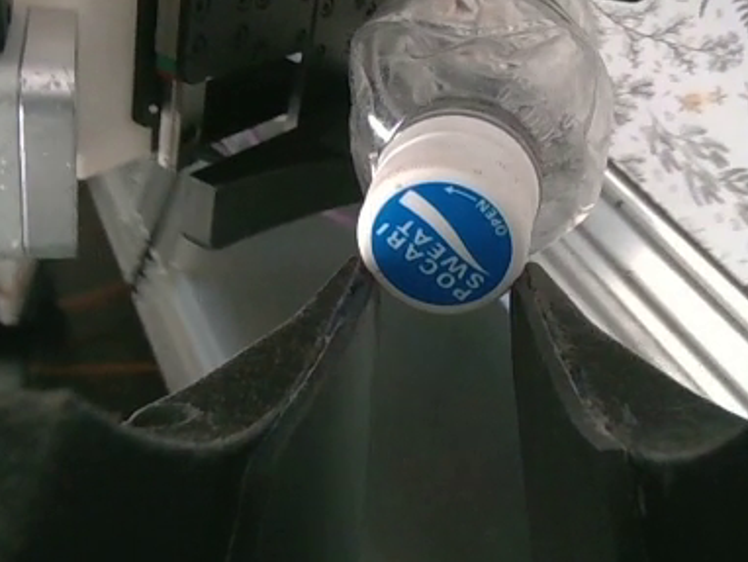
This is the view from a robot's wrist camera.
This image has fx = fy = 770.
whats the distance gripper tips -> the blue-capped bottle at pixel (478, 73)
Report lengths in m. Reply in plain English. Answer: Close to 0.04 m.
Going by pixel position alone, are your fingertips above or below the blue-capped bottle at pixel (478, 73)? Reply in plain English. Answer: In the picture, the fingertips are below the blue-capped bottle at pixel (478, 73).
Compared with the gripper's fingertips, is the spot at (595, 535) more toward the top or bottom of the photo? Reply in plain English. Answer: The spot at (595, 535) is closer to the bottom edge than the gripper's fingertips.
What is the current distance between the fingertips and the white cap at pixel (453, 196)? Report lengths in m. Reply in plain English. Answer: 0.03 m away.
